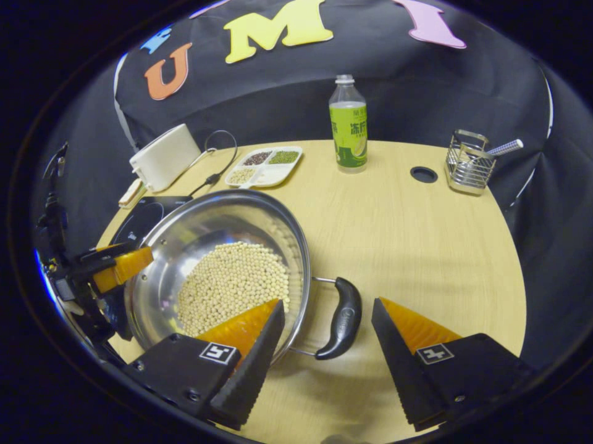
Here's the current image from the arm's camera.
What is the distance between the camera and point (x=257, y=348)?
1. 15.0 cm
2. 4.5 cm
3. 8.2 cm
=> 3.
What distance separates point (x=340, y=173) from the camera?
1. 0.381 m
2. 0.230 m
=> 1.
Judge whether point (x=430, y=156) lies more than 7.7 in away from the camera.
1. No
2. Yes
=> 2.
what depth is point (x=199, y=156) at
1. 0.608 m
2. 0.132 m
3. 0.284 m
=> 1.
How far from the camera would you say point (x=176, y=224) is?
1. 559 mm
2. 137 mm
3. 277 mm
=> 3.
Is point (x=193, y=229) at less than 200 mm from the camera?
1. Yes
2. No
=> 2.
